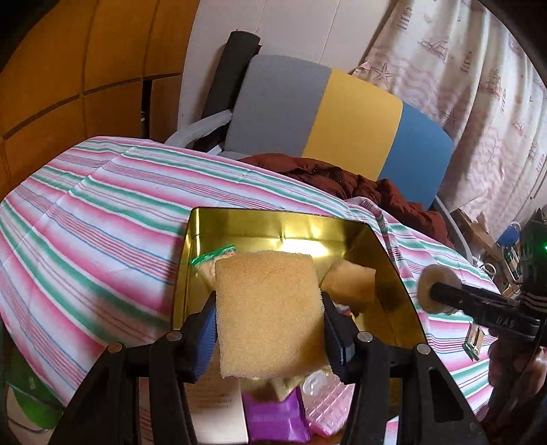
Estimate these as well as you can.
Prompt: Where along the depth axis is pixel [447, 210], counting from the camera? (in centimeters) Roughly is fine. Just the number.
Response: 80

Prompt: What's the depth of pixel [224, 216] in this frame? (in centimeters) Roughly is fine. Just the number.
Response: 28

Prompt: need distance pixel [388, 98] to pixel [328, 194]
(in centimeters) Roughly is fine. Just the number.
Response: 73

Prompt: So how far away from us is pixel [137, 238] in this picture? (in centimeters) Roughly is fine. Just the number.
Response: 26

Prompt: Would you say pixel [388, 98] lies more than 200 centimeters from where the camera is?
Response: No

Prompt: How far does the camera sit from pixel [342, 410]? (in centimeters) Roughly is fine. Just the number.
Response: 13

